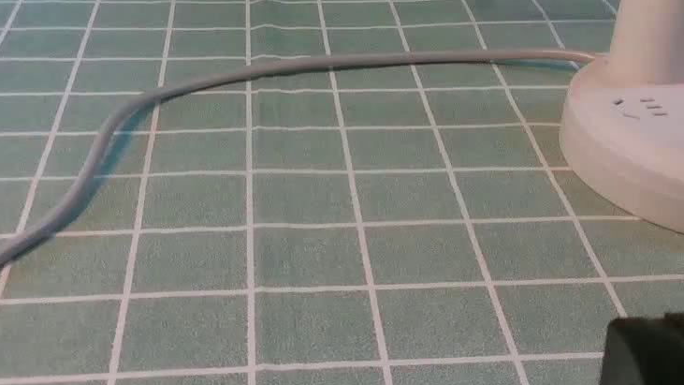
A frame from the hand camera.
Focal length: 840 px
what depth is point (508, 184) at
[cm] About 40.3 centimeters from the camera.
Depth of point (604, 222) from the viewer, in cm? Around 38.1 centimeters.
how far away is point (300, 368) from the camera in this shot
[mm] Somewhere near 308 millimeters.
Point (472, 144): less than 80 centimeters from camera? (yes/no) yes
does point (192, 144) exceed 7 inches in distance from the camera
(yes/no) yes
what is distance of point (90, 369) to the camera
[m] Its depth is about 0.306 meters.
